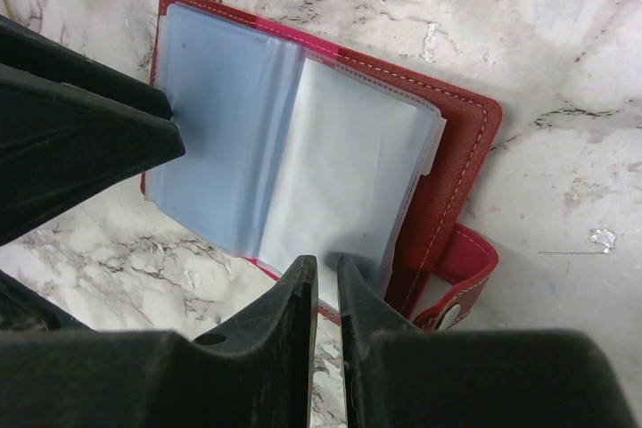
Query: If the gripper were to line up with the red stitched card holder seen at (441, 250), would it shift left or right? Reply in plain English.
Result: Right, judging by the image.
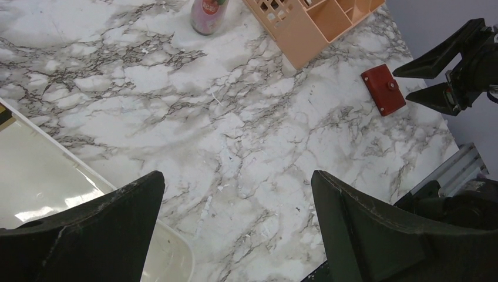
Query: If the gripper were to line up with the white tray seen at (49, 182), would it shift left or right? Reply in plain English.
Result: Left, judging by the image.
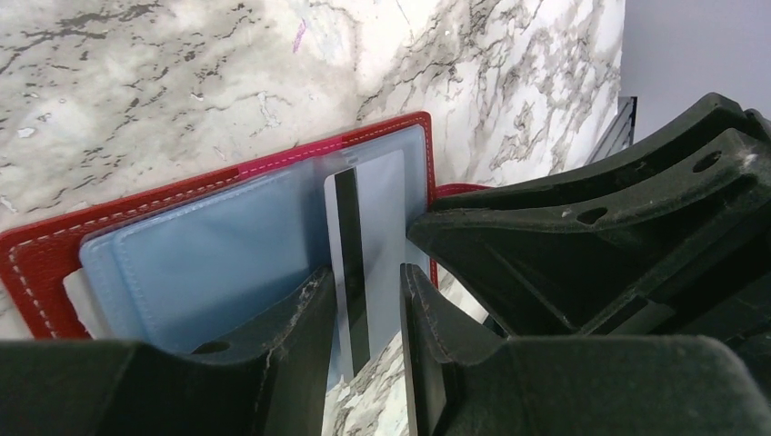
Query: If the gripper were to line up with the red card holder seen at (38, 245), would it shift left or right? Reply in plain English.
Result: Left, judging by the image.
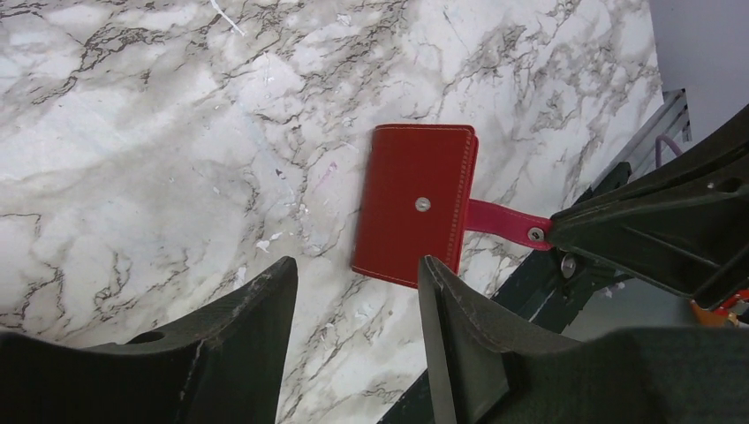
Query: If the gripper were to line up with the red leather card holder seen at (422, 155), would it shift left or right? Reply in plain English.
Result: Right, judging by the image.
